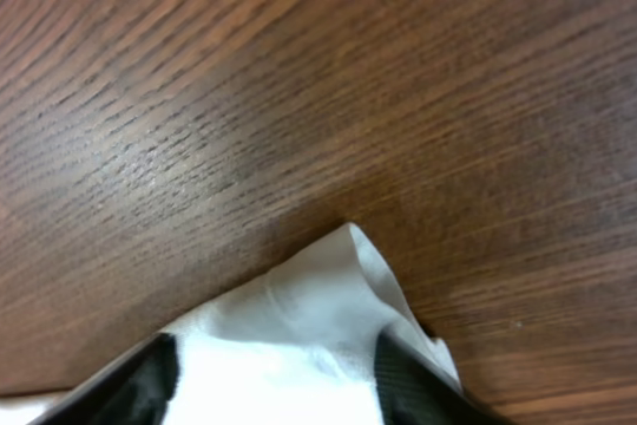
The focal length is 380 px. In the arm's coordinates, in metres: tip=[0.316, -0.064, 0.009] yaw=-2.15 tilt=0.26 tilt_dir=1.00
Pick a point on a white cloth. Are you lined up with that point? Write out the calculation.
White cloth: pixel (277, 340)
Where the gripper would land: (285, 324)
Gap right in the image: about -0.003 m
Gap up in the image: about -0.008 m
Image right, in the arm's axes = (cos(yaw), sin(yaw)) = (cos(-2.15), sin(-2.15)) = (-0.547, -0.837)
Image up, in the arm's axes = (-sin(yaw), cos(yaw)) = (0.837, -0.547)
Move = gap right * image right + gap up * image up = -0.003 * (-0.547, -0.837) + (-0.008) * (0.837, -0.547) = (-0.005, 0.007) m
Goal = tip + move = (0.316, -0.064) + (-0.005, 0.007) = (0.311, -0.057) m
Length of the move = sqrt((-0.005)^2 + 0.007^2) = 0.009 m
Lined up (within 0.02 m)? 0.009 < 0.02, so yes
